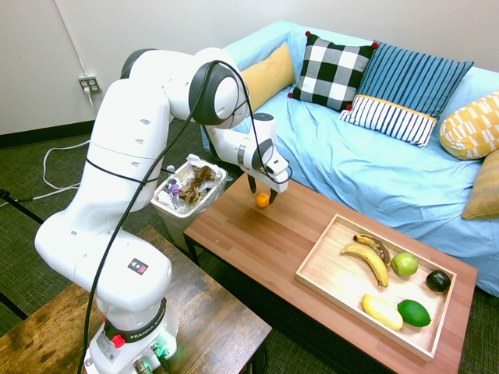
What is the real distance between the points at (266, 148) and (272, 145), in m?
0.034
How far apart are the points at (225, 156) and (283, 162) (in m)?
0.206
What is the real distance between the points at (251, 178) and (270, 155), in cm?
24.0
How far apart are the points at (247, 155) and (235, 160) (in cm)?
4.3
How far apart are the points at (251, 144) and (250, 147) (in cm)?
1.0
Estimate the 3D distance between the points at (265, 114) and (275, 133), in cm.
6.5
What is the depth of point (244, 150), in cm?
90.3
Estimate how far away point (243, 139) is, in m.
0.918
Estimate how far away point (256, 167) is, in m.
0.916
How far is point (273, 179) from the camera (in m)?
1.056
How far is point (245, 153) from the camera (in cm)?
90.2
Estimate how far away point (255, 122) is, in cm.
92.9
